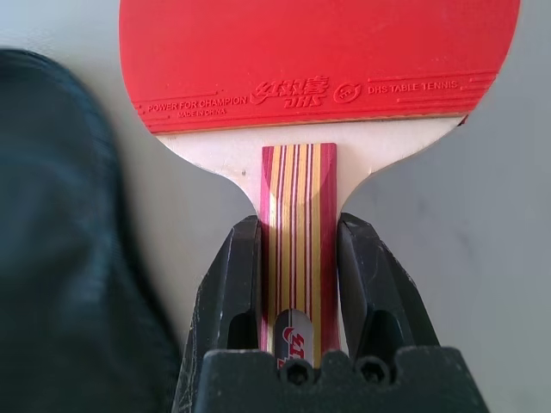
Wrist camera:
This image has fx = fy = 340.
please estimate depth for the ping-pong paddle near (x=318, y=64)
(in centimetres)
11.0 centimetres
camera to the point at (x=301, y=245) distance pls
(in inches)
4.1 inches
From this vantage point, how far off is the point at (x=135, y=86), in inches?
4.8 inches
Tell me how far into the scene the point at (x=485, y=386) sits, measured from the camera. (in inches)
5.5 inches
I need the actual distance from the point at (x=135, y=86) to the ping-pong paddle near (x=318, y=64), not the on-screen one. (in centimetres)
6.5 centimetres
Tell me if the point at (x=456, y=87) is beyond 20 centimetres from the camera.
no
